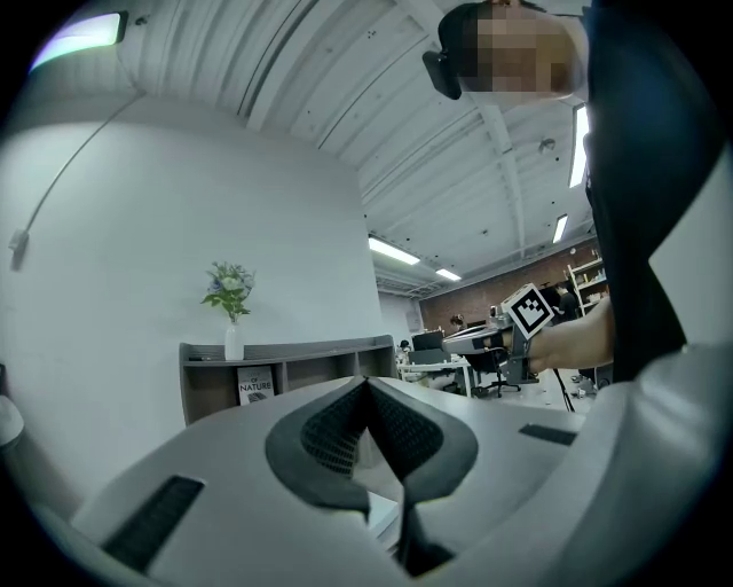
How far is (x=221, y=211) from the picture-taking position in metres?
0.62

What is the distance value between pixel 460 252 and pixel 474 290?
1743 mm

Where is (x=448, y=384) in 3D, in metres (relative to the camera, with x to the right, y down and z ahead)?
(1.743, 1.935, 3.227)

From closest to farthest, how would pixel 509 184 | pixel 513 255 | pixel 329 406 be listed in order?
1. pixel 329 406
2. pixel 509 184
3. pixel 513 255

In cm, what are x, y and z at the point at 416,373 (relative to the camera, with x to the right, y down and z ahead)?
(96.6, 153.7, 309.8)

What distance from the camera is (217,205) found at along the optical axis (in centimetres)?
60.7

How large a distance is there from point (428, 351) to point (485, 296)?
3162 millimetres

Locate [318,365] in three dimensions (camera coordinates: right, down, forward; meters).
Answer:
(-0.215, 0.326, 0.740)

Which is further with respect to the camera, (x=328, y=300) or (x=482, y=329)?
(x=328, y=300)

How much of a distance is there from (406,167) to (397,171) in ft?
0.32

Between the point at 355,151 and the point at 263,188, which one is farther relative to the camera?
the point at 355,151

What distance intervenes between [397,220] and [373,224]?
14.74 inches

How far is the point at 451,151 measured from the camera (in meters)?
1.42

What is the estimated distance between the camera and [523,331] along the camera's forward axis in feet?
0.68

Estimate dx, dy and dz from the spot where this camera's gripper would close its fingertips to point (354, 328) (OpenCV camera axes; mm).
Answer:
(-74, 140, 836)

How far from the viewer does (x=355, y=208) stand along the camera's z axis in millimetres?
1350

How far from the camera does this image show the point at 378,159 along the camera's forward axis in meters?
1.53

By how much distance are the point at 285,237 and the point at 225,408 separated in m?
0.80

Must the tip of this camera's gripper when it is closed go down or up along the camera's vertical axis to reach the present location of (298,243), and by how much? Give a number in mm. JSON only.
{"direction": "up", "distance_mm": 321}

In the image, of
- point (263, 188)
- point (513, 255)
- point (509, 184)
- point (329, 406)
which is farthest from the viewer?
point (513, 255)

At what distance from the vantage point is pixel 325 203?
3.669ft

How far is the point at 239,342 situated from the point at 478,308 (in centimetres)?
559.4

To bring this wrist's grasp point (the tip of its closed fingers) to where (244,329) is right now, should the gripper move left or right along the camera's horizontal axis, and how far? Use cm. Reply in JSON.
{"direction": "left", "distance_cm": 47.5}

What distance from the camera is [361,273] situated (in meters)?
1.13

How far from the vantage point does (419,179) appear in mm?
1792

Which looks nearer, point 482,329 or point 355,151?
point 482,329

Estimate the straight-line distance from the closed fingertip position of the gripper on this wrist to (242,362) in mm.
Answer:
527
